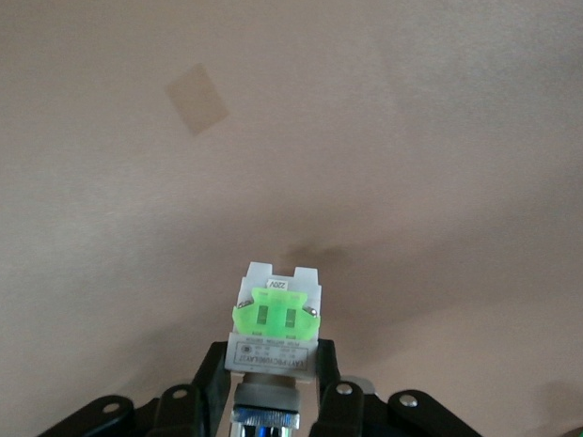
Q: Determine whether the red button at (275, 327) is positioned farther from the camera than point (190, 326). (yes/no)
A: no
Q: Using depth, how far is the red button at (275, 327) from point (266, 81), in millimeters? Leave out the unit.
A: 119
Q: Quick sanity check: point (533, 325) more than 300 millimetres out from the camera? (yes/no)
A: no
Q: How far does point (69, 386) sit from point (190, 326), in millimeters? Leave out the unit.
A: 93
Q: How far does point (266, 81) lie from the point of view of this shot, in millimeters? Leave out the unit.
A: 184
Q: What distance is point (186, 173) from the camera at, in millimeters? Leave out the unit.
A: 196
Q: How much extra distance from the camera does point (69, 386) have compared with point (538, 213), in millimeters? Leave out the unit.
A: 44
